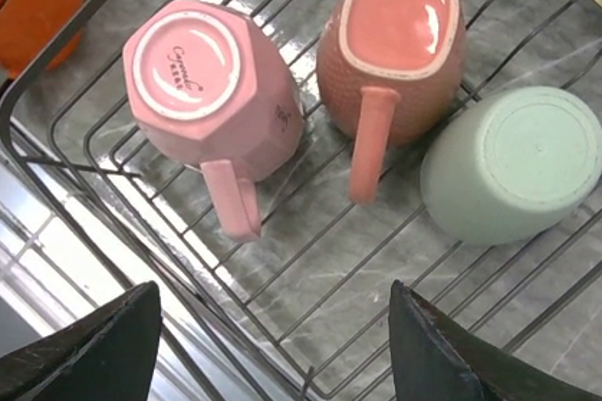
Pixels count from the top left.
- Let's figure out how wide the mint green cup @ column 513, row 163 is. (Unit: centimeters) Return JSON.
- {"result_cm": 6.2}
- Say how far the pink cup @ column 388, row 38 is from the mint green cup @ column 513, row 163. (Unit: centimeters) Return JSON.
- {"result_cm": 7.4}
